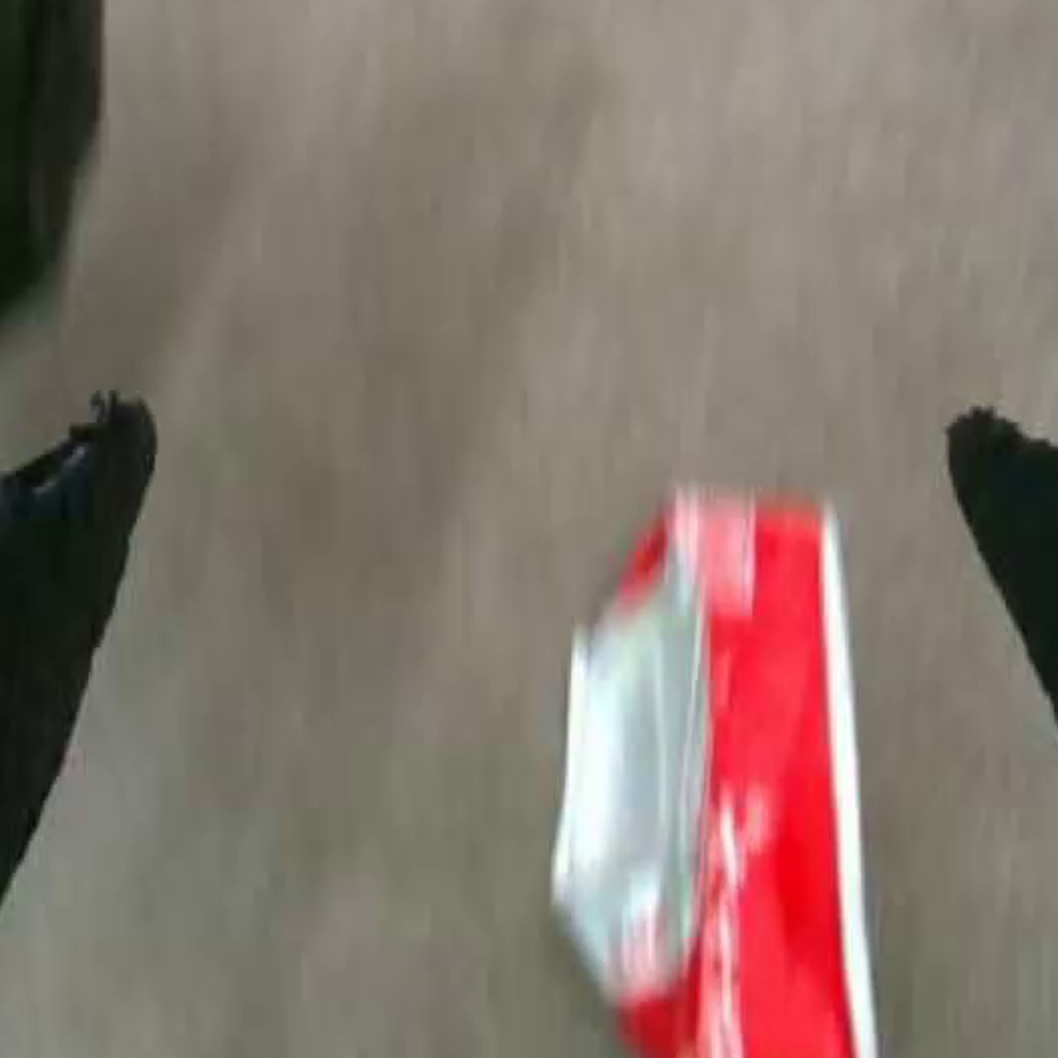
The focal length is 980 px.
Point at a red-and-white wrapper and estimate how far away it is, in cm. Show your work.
Position in the image: (707, 843)
Opposite edges: (564, 797), (857, 778)
Size in the image = √((857 - 564)² + (797 - 778)²) = 294 px
Physical size ≈ 9.7 cm
Depth = focal length · physical size / size in the image = 980 · 9.7 / 294 = 32.3 cm
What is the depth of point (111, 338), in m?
0.462
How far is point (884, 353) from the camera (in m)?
0.394
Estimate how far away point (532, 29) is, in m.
0.497
